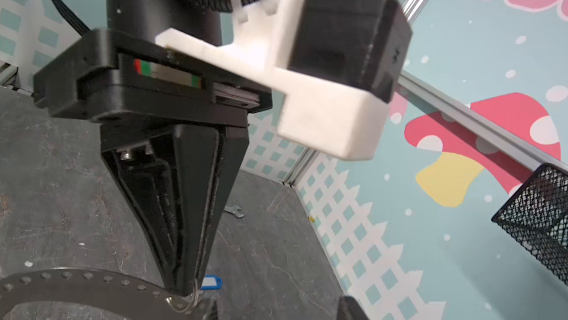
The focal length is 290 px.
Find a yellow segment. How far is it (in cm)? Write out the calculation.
Location: (444, 179)
Edges: (433, 198), (460, 154)
Apparent size = √((460 - 433)² + (198 - 154)²) = 52 px
True size ≈ 9.7 cm
Depth = focal length · true size / apparent size = 290 · 9.7 / 52 = 54.1 cm
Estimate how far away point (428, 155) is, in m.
0.62
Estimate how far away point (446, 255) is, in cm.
53.5
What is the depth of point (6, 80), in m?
0.56
